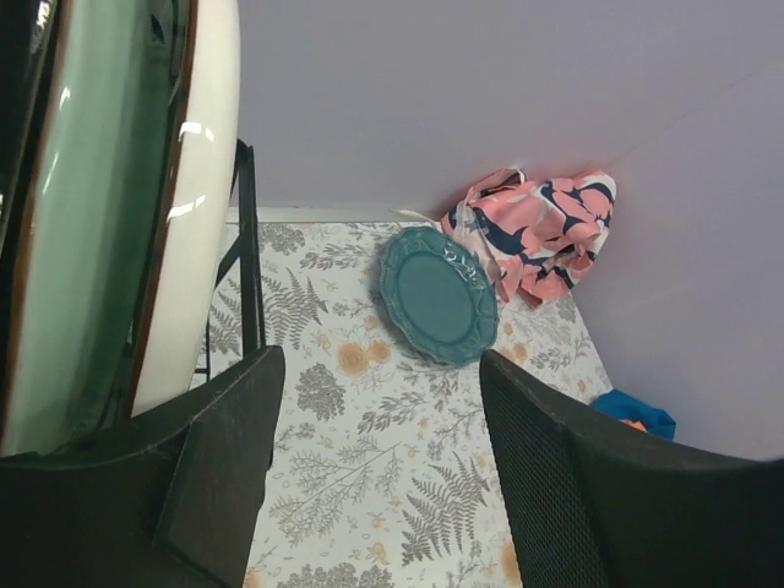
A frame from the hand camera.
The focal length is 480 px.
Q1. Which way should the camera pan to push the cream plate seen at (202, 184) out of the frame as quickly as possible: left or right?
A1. Right.

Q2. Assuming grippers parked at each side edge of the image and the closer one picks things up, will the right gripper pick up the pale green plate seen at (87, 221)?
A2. No.

